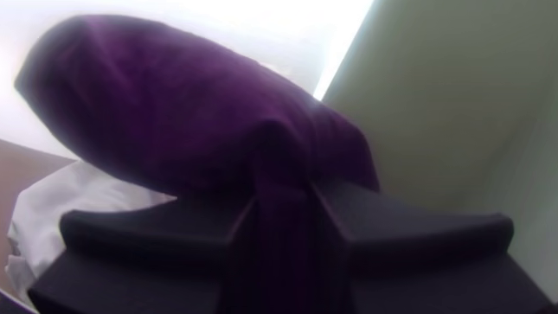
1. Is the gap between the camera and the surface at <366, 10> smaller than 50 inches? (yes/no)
Yes
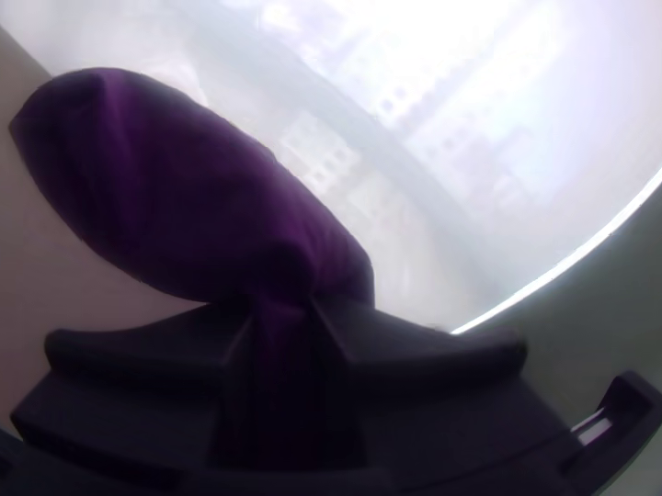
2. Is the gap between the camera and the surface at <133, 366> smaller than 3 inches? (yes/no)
Yes
